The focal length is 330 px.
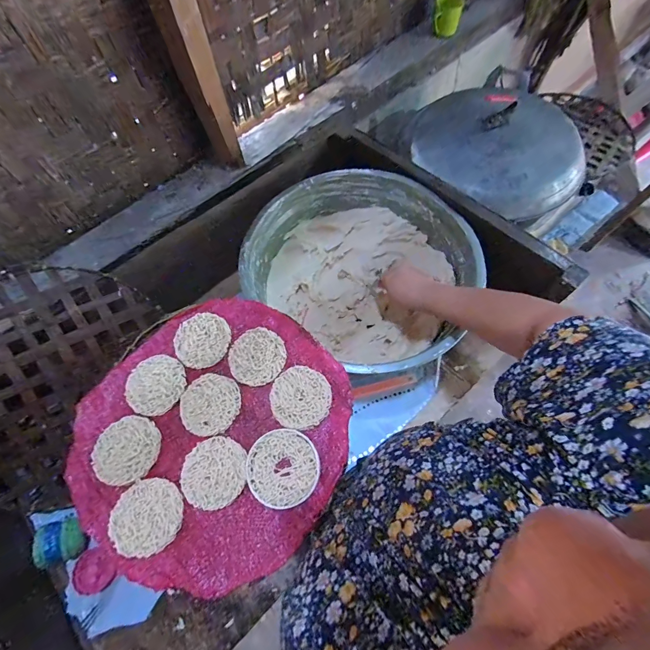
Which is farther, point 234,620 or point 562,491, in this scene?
point 234,620

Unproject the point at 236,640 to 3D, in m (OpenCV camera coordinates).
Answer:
(-0.136, 0.484, 0.514)

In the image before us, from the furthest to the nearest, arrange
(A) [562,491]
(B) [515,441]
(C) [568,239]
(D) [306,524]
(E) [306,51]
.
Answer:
1. (C) [568,239]
2. (E) [306,51]
3. (D) [306,524]
4. (B) [515,441]
5. (A) [562,491]

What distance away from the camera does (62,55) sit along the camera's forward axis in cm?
49.8

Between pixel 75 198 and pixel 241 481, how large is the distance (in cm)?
63.4

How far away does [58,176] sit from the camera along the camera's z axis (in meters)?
0.606

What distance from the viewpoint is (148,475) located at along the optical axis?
408 mm

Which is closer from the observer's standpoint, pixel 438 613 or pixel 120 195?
pixel 438 613

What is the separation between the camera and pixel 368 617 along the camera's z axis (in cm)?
24.6

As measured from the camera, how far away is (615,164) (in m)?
1.121

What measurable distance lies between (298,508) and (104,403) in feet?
0.949

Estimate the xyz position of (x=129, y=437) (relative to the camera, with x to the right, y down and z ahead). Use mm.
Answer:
(-248, 142, 424)

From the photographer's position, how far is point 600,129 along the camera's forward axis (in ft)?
3.796

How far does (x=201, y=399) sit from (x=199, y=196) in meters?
0.490

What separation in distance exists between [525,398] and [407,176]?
513 millimetres

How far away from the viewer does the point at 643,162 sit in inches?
78.76

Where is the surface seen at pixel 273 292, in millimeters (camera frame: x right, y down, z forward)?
(-102, -64, 657)

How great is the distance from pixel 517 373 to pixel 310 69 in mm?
903

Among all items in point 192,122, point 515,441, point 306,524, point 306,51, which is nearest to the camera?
point 515,441

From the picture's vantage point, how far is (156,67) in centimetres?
59.1

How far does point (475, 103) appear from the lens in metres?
0.931

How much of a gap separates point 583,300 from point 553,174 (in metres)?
0.984

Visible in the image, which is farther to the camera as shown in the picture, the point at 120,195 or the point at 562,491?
the point at 120,195
